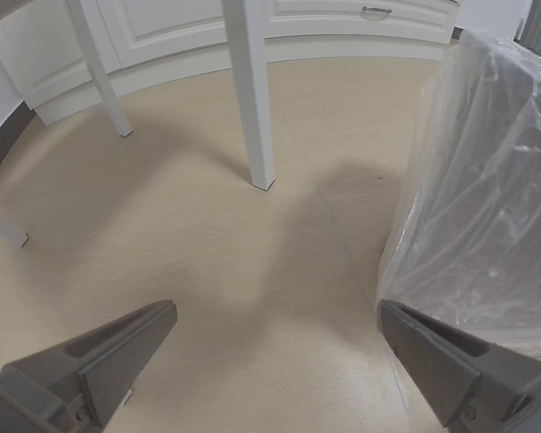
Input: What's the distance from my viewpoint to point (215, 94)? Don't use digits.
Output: Fifty centimetres.
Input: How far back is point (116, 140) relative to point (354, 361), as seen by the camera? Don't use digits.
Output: Twenty-three centimetres.
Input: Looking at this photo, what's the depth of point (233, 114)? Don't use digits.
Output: Forty-four centimetres.
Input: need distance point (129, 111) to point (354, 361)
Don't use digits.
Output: Seventy-one centimetres.
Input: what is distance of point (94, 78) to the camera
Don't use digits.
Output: Thirty centimetres.
